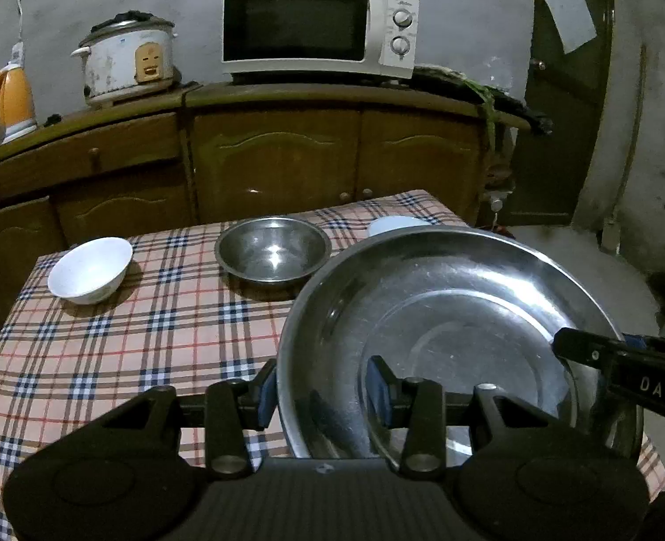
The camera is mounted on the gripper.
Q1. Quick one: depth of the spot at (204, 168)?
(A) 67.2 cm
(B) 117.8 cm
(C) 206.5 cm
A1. (A) 67.2 cm

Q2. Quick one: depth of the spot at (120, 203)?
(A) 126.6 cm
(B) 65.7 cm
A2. (B) 65.7 cm

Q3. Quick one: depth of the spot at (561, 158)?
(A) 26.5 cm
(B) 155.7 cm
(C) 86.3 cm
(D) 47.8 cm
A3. (B) 155.7 cm

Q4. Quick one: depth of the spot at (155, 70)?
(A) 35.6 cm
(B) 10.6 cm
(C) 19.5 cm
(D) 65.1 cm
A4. (D) 65.1 cm

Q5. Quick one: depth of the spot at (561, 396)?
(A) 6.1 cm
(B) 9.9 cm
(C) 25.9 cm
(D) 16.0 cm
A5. (D) 16.0 cm

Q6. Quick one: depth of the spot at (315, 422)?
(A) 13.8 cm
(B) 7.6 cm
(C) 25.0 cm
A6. (A) 13.8 cm

